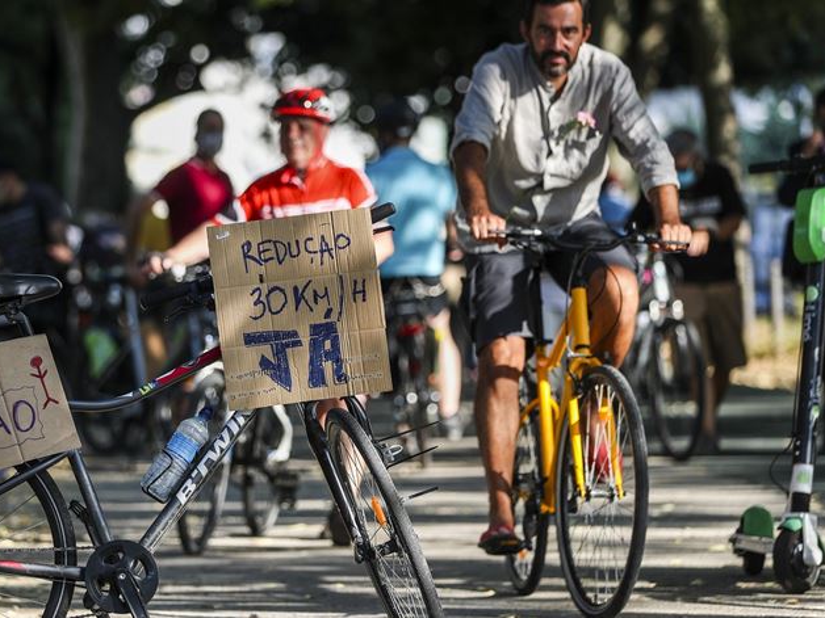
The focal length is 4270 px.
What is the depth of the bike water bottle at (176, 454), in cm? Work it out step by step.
Opposite edges: (212, 408), (150, 497)
Actual size ≈ 30.4 cm
Apparent size = √((212 - 150)² + (497 - 408)²) = 108 px
Depth = focal length · actual size / apparent size = 4270 · 30.4 / 108 = 1201.9 cm
